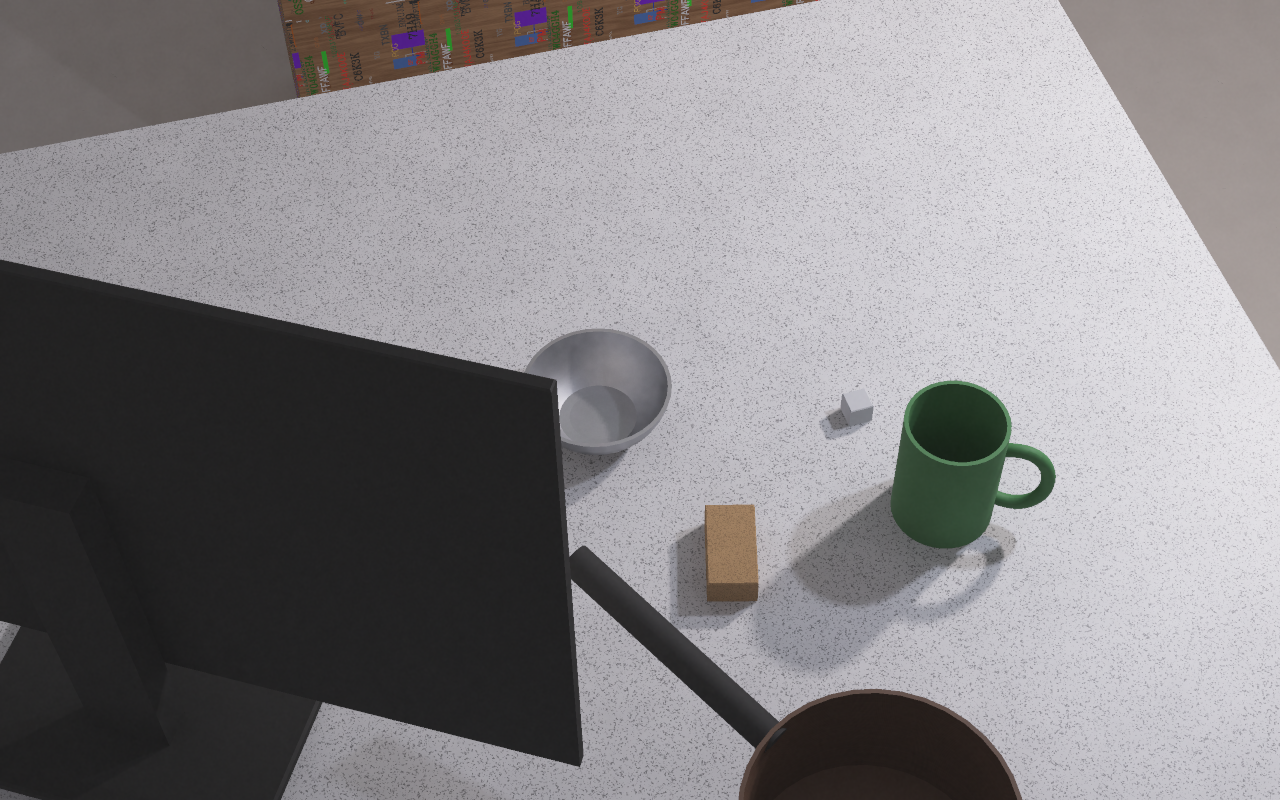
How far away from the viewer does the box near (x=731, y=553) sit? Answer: Depth: 1.34 m.
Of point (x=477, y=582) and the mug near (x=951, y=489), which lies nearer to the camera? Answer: That would be point (x=477, y=582).
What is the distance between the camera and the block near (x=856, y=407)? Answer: Approximately 1.42 m.
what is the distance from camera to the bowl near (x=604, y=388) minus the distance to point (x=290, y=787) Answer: Roughly 0.19 m farther from the camera.
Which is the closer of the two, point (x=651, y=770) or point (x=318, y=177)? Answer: Point (x=651, y=770) is closest.
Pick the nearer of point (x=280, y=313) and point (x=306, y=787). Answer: I'd say point (x=306, y=787).
